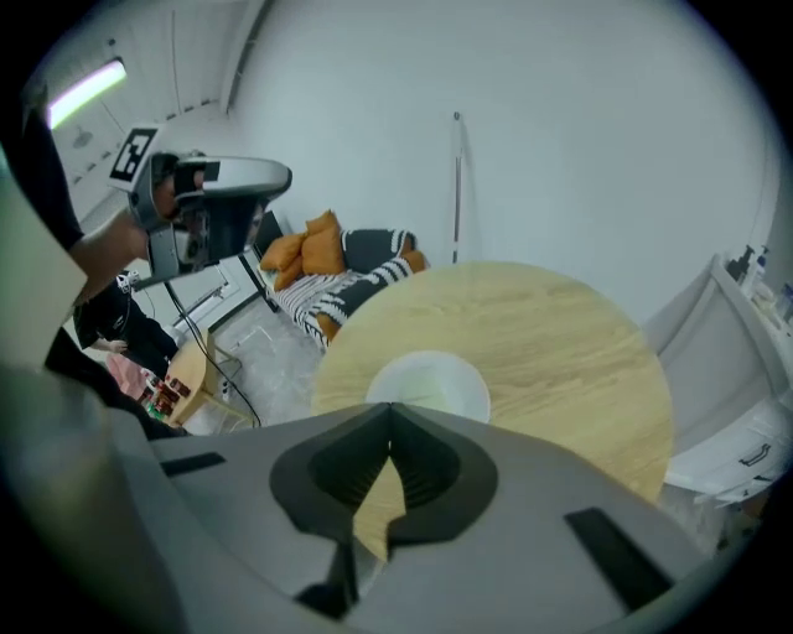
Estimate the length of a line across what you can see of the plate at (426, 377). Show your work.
Physical size ≈ 14.7 cm
Edges: (379, 372), (487, 391)
Size in pixels = sqrt((487 - 379)^2 + (391 - 372)^2) = 110 px
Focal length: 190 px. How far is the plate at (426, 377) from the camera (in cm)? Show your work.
Distance from the camera = focal length * physical size / size in pixels = 190 * 14.7 / 110 = 25.4 cm
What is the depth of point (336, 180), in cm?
107.5
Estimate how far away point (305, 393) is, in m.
1.149
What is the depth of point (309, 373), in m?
1.272
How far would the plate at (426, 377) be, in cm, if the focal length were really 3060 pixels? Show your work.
Distance from the camera = focal length * physical size / size in pixels = 3060 * 14.7 / 110 = 408.9 cm
